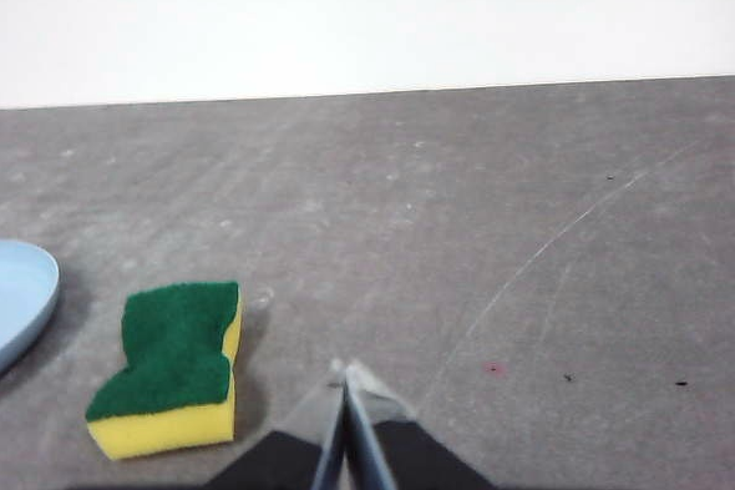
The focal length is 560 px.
Q: If the sponge at (171, 397) were perfectly sharp in this shot, would any blur on the faint curved scratch at (617, 191) come from it being behind the focus or in front of the focus?
A: behind the focus
Q: Turn this picture through a full turn: is the faint curved scratch at (617, 191) then on the right or left of it?
A: right
Q: Suppose someone rolled the faint curved scratch at (617, 191) directly at the sponge at (171, 397). Would it head toward the right or left of the photo?
A: left
